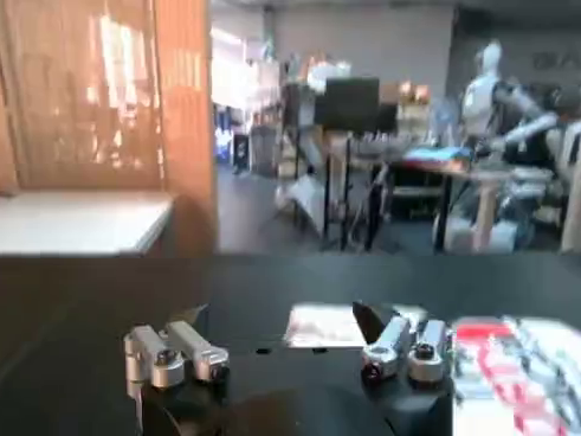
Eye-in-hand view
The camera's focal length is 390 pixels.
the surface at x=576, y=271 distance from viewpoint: 0.673 m
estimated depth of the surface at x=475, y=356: 0.395 m
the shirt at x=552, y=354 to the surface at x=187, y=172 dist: 1.013 m
